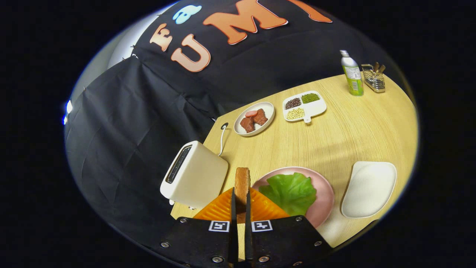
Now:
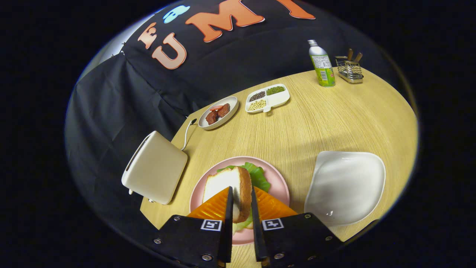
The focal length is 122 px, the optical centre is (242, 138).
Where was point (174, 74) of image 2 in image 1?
[198, 77]
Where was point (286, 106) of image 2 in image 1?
[323, 115]
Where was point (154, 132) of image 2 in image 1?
[196, 142]
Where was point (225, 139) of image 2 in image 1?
[267, 147]
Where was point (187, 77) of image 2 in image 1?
[212, 80]
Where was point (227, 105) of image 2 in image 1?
[262, 110]
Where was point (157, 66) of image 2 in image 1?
[179, 69]
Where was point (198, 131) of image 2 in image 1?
[233, 136]
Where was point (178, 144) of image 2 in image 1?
[213, 149]
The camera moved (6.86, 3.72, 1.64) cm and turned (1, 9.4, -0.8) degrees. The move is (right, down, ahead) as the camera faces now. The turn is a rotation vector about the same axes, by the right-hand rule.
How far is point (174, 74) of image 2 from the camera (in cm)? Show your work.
Match in image 1: (198, 77)
Lens distortion: too large to triangulate
Depth by eye ≈ 68.7 cm
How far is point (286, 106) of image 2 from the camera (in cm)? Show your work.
Match in image 1: (323, 115)
Lens distortion: too large to triangulate
Depth by eye ≈ 33.4 cm
